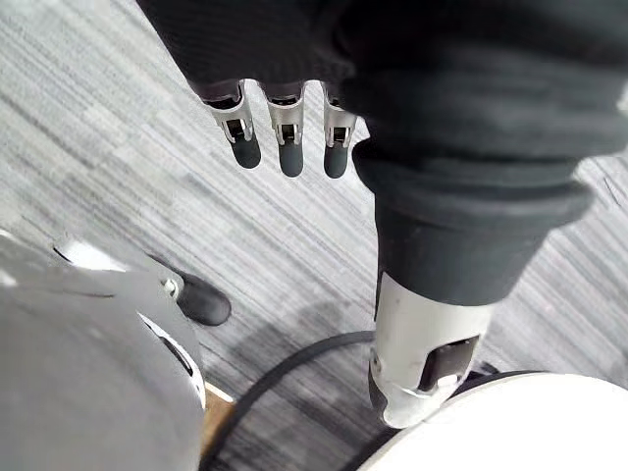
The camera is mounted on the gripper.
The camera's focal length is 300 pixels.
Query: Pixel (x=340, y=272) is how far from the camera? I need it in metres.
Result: Somewhere near 0.630 m.
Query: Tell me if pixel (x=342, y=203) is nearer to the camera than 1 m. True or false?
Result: True.
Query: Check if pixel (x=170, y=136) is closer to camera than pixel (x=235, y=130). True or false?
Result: False.
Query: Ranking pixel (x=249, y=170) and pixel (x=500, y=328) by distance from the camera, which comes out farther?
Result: Pixel (x=500, y=328) is further.
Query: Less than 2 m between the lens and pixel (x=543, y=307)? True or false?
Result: True.
